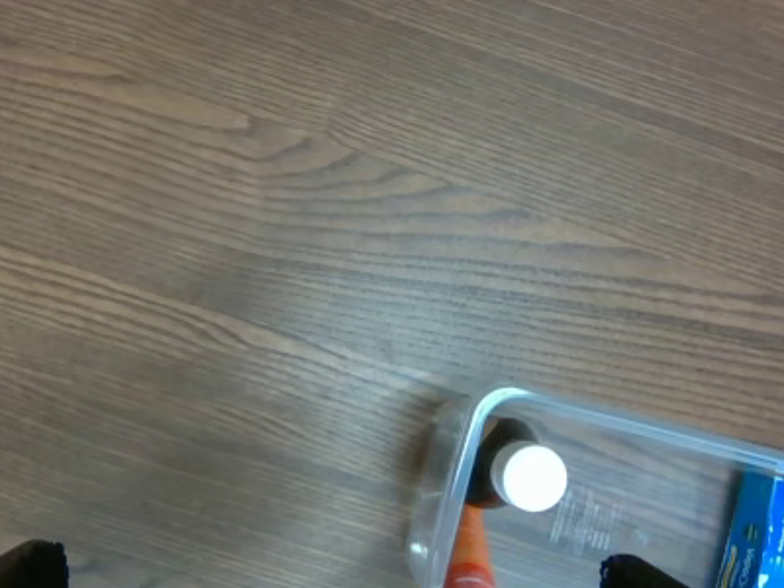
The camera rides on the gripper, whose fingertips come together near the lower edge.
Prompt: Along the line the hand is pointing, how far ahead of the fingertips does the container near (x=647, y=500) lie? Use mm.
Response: Roughly 254 mm.

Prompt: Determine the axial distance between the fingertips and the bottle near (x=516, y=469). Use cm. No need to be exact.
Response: Roughly 16 cm.

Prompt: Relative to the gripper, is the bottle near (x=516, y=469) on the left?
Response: No.

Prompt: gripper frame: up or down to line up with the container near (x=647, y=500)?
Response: Down.

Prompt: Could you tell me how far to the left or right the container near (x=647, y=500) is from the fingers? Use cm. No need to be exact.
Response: Right 20 cm.

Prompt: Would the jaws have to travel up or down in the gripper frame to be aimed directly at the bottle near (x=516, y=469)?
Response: Down.

